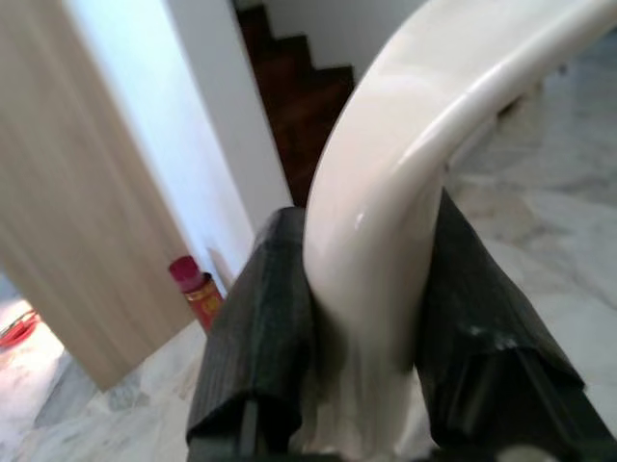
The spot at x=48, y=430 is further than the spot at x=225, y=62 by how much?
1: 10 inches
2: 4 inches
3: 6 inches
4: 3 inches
1
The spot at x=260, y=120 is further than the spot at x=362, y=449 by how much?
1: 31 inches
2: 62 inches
1
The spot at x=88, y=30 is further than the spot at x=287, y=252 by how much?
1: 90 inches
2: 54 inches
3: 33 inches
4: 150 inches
3
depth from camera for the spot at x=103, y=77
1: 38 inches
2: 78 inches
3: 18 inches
1
